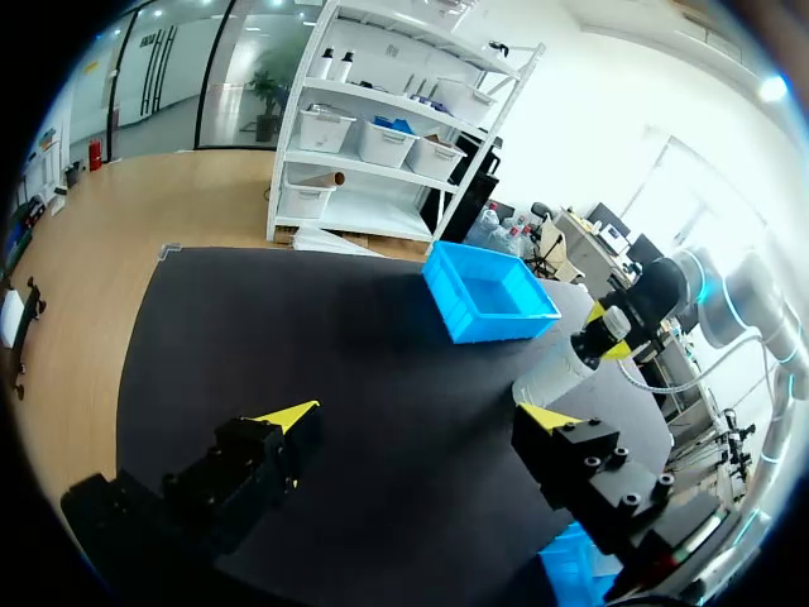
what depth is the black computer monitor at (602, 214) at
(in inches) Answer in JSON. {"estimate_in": 94.7}
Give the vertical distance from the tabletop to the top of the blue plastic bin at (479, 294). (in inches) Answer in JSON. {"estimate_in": 2.9}
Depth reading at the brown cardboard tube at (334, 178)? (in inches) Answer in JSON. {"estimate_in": 48.7}
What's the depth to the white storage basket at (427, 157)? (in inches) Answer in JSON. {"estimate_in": 51.1}
